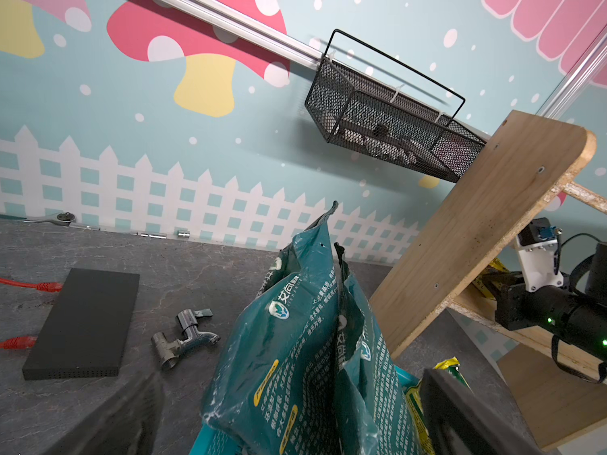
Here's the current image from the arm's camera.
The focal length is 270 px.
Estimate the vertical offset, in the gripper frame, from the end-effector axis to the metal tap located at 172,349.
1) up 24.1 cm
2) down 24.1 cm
2
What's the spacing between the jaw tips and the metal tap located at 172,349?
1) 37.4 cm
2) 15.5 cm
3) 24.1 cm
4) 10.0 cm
1
